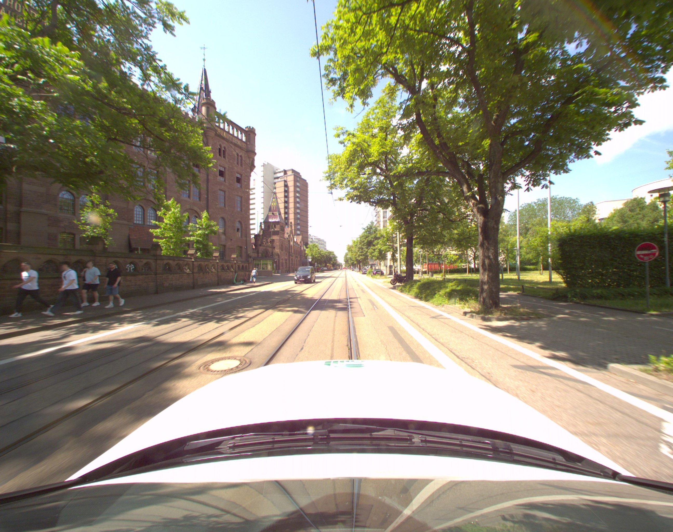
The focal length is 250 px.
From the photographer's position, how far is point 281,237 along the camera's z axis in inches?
2315

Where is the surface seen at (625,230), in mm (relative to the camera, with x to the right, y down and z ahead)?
(11935, -1409, 10565)

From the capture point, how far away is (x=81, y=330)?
688cm

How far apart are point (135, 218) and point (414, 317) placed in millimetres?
30429

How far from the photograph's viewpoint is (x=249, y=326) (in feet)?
22.2

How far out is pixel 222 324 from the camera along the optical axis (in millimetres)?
6968

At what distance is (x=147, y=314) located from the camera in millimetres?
9219

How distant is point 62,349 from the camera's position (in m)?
5.08

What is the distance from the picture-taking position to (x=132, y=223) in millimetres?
25538

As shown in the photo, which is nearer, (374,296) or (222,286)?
(374,296)

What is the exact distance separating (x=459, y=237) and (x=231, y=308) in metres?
20.1

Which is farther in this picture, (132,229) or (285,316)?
(132,229)

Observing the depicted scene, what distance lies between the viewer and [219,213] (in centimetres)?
3429

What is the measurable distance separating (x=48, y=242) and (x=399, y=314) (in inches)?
1108

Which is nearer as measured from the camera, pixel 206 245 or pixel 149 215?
pixel 206 245

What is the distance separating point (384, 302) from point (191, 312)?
772 cm

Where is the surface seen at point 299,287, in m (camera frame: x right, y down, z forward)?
(-3.43, 1.89, 20.56)

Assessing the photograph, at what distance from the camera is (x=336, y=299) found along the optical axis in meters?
12.5

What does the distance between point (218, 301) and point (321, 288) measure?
8.72m

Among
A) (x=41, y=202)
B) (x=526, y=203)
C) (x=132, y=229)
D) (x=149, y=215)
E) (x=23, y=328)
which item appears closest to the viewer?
(x=23, y=328)

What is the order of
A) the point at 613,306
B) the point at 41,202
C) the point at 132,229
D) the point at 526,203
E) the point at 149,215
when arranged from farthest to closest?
the point at 526,203 → the point at 149,215 → the point at 132,229 → the point at 41,202 → the point at 613,306

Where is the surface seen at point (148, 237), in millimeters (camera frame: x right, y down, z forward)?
(-20205, -2745, 26353)

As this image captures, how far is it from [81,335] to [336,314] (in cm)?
661
